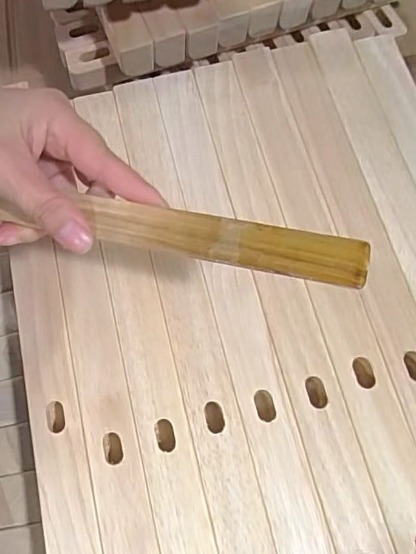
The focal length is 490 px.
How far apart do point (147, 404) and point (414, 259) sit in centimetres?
21.4

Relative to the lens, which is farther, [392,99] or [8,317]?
[392,99]

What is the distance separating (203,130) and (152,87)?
57 mm

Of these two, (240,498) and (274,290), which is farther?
(274,290)

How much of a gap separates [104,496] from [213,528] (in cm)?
6.9

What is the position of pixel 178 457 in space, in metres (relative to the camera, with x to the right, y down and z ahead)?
(-0.022, 0.115, 0.316)

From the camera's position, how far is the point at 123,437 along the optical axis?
0.314m

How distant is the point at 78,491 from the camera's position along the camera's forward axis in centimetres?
30.2

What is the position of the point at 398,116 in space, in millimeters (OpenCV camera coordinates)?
(143, -126, 406)

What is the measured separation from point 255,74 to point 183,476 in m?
0.310

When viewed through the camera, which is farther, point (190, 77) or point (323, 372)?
point (190, 77)

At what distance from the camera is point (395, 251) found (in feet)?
1.234

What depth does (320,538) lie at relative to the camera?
0.314m

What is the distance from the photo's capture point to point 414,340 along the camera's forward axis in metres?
0.359

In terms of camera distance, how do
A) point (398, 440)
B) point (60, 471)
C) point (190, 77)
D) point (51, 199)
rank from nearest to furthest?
point (51, 199) < point (60, 471) < point (398, 440) < point (190, 77)

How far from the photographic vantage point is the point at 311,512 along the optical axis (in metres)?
0.317

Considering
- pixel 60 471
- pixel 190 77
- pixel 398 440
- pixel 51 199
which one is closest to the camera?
pixel 51 199

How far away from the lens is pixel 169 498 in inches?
12.13

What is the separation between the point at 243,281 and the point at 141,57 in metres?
0.265

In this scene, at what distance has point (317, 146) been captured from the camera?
1.312ft

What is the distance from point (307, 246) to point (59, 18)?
1.410 feet

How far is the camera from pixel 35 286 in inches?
13.19

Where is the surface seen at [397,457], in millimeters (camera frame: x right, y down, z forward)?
(113, 112, 334)
